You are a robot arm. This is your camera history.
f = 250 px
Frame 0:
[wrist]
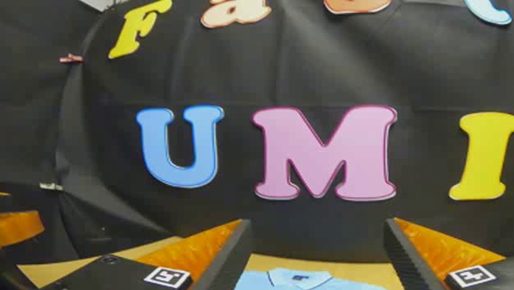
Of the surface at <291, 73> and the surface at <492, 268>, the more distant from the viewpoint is the surface at <291, 73>.
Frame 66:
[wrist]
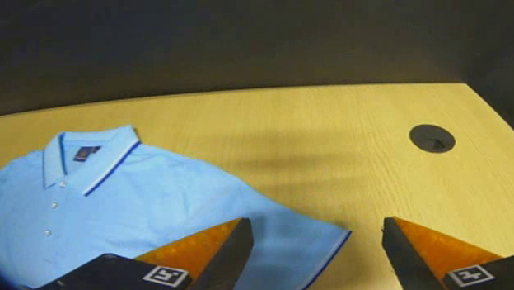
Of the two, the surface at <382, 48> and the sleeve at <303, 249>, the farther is the surface at <382, 48>.
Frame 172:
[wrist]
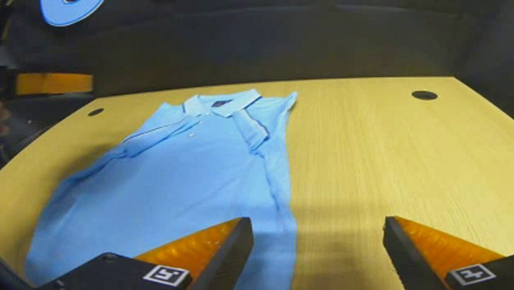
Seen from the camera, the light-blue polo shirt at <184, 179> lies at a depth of 34.8 centimeters.
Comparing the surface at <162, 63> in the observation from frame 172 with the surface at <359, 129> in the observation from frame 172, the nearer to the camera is the surface at <359, 129> in the observation from frame 172.
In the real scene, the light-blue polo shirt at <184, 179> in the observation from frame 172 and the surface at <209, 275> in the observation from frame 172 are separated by 27.2 centimeters, point to point.
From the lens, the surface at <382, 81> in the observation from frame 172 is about 53.9 centimeters away.
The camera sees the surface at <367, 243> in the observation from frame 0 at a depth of 60.2 centimeters.
